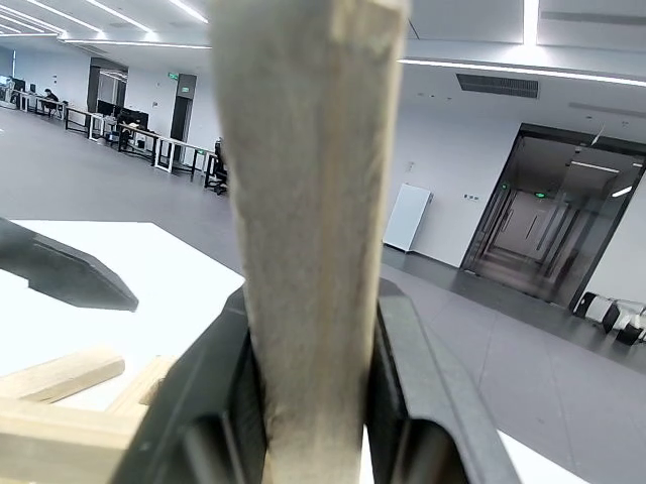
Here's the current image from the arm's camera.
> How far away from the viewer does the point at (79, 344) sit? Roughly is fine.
Roughly 34 cm.
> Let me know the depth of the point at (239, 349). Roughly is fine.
Roughly 6 cm.
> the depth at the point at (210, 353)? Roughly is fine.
Roughly 6 cm.
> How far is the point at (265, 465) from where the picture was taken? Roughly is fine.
Roughly 7 cm.
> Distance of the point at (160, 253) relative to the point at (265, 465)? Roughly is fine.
Roughly 63 cm.
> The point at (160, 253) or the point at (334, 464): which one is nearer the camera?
The point at (334, 464).
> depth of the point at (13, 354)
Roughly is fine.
Roughly 30 cm.
